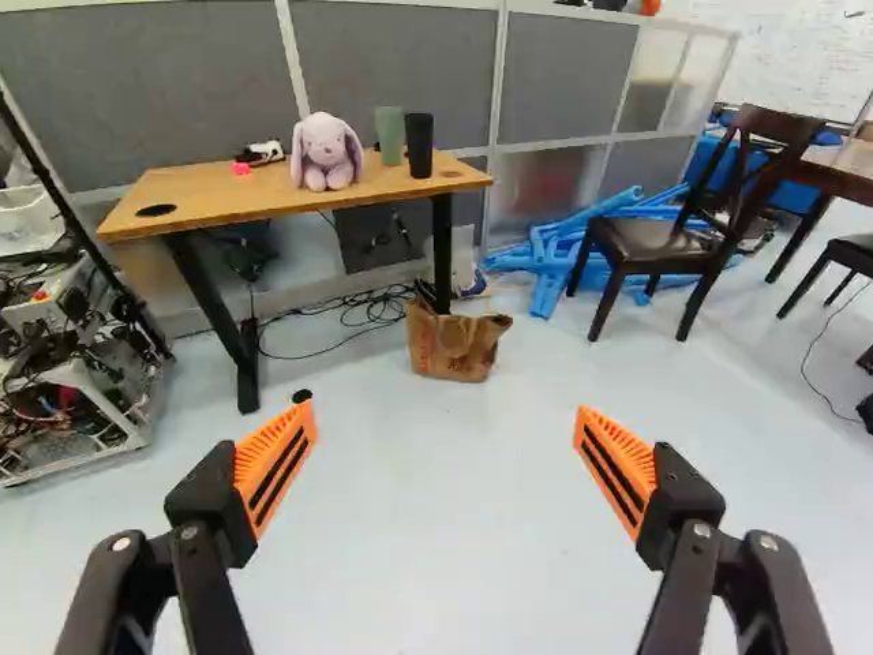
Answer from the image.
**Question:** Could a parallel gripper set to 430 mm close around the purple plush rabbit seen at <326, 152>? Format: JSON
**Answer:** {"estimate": true}

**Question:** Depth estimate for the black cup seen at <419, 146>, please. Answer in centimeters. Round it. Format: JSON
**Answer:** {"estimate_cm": 97}

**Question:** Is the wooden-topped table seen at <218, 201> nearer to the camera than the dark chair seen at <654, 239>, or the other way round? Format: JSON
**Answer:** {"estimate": "wooden-topped table"}

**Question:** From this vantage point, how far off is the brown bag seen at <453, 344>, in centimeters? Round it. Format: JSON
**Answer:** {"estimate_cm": 123}

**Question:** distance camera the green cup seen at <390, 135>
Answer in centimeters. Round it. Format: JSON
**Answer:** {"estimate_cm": 108}

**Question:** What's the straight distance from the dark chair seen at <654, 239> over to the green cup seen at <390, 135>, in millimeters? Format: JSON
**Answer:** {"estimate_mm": 1127}

